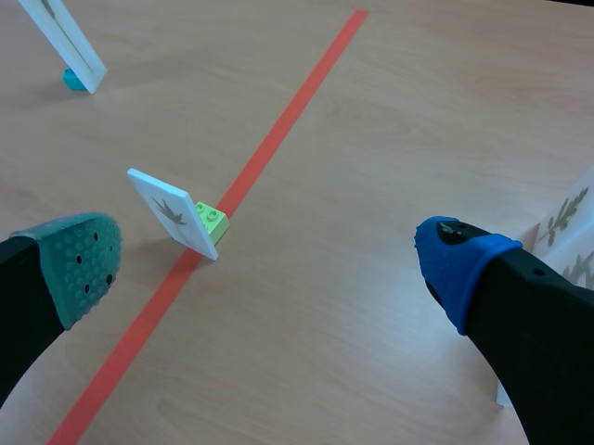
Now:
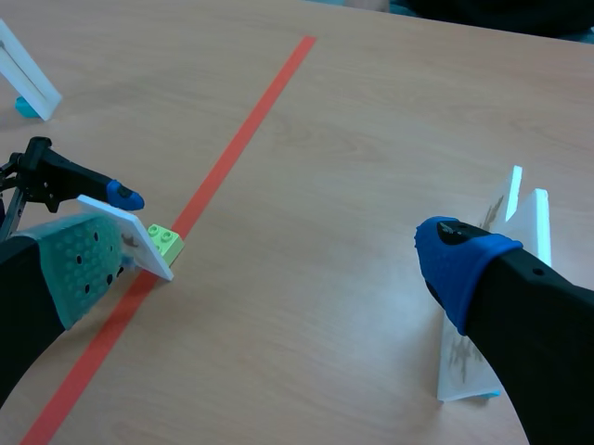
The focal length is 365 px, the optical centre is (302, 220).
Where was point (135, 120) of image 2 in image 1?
[180, 95]
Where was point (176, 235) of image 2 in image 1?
[222, 215]
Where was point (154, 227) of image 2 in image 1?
[200, 205]
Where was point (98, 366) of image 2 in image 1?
[143, 343]
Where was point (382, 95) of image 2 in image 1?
[439, 75]
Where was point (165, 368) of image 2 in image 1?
[209, 349]
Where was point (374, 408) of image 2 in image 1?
[427, 407]
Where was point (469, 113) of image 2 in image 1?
[535, 97]
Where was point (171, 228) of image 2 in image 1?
[216, 207]
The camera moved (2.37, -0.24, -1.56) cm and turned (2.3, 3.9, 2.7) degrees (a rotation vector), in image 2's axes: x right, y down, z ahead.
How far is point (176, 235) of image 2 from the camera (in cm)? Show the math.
Same point in image 1: (222, 215)
Lens distortion: small
With the camera's turn undone = (222, 215) rotated by (-2.3, -3.9, -2.7) degrees = (196, 234)
Disparity in x = 196 - 176 = 20 px
Pixels from centre = 196 - 302 = -106 px
Depth = (focal length * move right - pixels from centre * move ahead) / disparity = (365 * 2.37 - (-106) * (-1.56)) / 20 = (865.05 - 165.36) / 20 = 699.69 / 20 = 35.0 cm
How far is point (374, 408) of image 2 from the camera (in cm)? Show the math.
Same point in image 1: (427, 407)
Lens distortion: small
With the camera's turn undone = (427, 407) rotated by (-2.3, -3.9, -2.7) degrees = (411, 416)
Disparity in x = 411 - 374 = 37 px
Pixels from centre = 411 - 302 = 109 px
Depth = (focal length * move right - pixels from centre * move ahead) / disparity = (365 * 2.37 - 109 * (-1.56)) / 37 = (865.05 - (-170.04)) / 37 = 1035.09 / 37 = 28.0 cm
